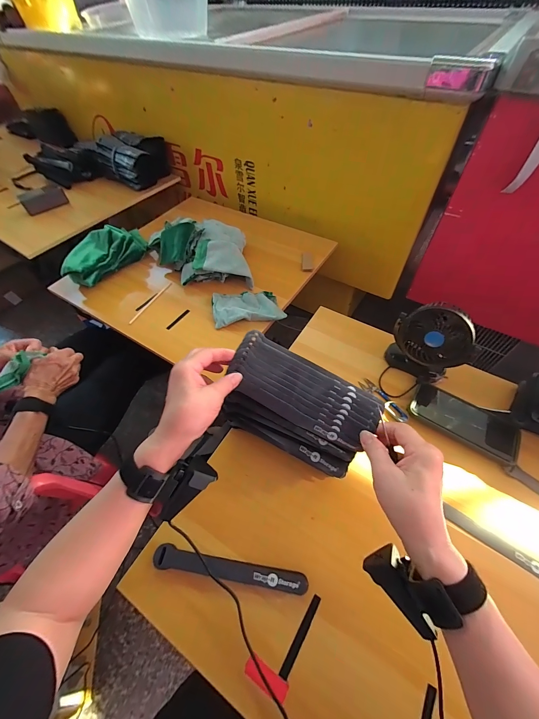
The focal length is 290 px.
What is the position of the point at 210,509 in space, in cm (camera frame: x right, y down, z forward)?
(-8.7, 21.9, 41.7)

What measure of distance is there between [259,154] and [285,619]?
108.8 centimetres

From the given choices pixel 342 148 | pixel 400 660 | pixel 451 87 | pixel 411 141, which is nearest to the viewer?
pixel 400 660

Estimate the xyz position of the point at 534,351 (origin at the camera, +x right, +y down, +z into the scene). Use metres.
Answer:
(0.807, -0.023, 0.871)

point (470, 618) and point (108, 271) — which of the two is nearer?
point (470, 618)

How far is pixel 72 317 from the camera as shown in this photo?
1.570m

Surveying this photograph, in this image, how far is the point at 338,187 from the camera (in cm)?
85.3

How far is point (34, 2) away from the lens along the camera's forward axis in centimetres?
100.9

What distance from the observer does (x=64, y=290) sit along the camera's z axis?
2.619ft

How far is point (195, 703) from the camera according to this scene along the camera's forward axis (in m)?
0.385

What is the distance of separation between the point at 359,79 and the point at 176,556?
0.974 meters

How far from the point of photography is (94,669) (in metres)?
0.714

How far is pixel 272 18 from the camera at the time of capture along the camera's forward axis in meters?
1.385

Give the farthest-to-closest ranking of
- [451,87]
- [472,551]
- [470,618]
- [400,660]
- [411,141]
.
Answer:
[411,141] > [451,87] > [472,551] > [400,660] > [470,618]

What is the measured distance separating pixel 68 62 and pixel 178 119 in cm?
90.8

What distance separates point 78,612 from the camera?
28.8 centimetres

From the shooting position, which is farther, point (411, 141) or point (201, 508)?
point (411, 141)

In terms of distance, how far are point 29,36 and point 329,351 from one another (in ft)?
5.726

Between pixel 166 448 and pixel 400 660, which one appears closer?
pixel 166 448

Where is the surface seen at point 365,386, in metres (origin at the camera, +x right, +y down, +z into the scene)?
(0.178, 0.050, 0.530)

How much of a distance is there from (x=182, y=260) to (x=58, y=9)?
3.942 feet

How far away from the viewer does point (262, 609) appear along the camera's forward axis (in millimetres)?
354

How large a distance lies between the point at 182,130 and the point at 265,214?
40.2 centimetres
